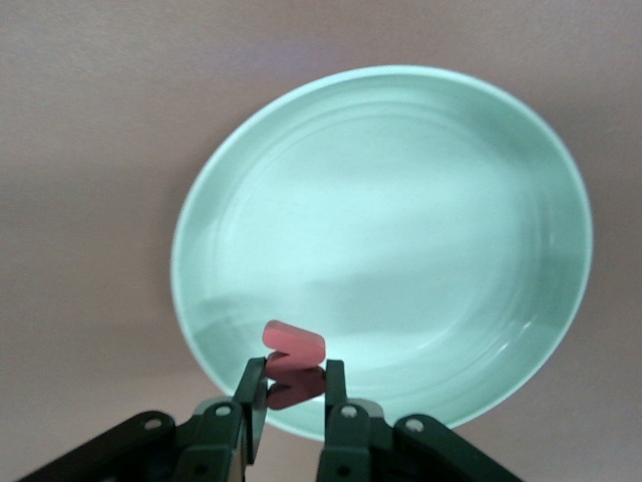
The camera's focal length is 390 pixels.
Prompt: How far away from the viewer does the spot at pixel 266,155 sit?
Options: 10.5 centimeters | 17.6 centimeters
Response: 17.6 centimeters

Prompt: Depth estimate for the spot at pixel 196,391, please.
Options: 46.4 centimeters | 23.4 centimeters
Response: 23.4 centimeters

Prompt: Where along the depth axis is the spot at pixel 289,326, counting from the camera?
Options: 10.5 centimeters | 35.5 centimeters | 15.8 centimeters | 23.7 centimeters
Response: 15.8 centimeters

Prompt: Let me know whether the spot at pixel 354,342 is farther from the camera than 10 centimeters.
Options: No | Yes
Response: Yes

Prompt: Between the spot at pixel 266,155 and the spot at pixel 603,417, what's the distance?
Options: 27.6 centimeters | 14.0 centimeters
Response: 27.6 centimeters

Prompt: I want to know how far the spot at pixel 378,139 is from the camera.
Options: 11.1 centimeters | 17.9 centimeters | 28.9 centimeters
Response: 17.9 centimeters

